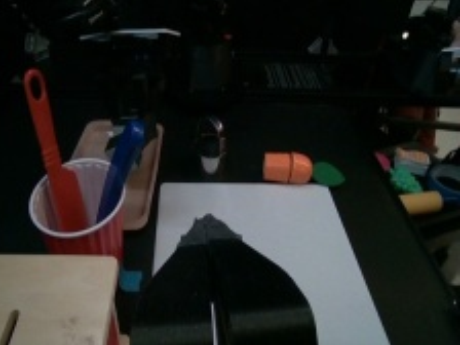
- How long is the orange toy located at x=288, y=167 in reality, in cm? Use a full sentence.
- The true length of the orange toy located at x=288, y=167, not its pixel size, is 6 cm.
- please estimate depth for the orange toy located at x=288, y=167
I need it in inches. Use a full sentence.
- Looking through the camera, the orange toy located at x=288, y=167 is about 16 in away.
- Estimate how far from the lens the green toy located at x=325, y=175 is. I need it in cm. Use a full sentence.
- The z-distance from the camera to the green toy located at x=325, y=175 is 44 cm.
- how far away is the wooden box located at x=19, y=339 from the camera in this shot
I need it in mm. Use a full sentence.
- In camera coordinates, the wooden box located at x=19, y=339 has a depth of 201 mm.
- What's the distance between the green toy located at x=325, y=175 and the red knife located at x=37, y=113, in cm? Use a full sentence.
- Going straight from the green toy located at x=325, y=175 to the red knife located at x=37, y=113 covers 36 cm.
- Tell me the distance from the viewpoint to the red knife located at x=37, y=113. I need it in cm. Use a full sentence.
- The camera is separated from the red knife located at x=37, y=113 by 28 cm.
